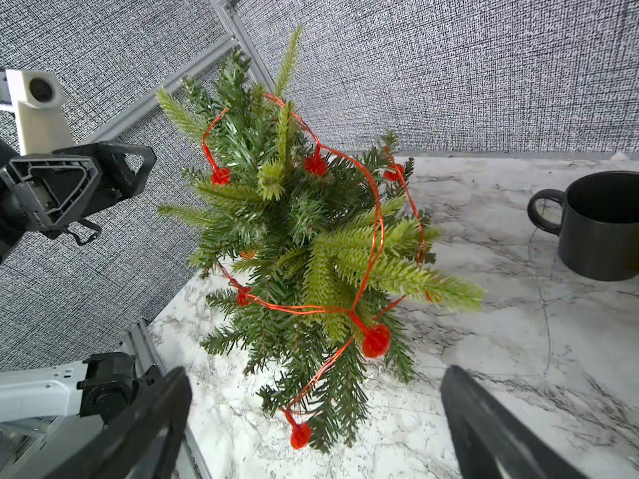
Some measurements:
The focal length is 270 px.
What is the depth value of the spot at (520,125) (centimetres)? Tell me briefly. Looks like 49 cm.
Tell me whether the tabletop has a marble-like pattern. Yes, it does.
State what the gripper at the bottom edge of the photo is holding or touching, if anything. The gripper is open and doesn't appear to be holding or touching anything.
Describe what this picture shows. A small artificial evergreen tree draped with a red string of pom-pom-like decorations stands on a marble-patterned table near a black mug, with robot arm parts at the left and textured grey panels behind.
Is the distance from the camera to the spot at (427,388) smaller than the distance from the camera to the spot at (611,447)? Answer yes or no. No.
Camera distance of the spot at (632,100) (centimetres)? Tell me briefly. Roughly 38 cm from the viewpoint.
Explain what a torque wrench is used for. A torque wrench is used to tighten a bolt or nut to a specific amount of torque.
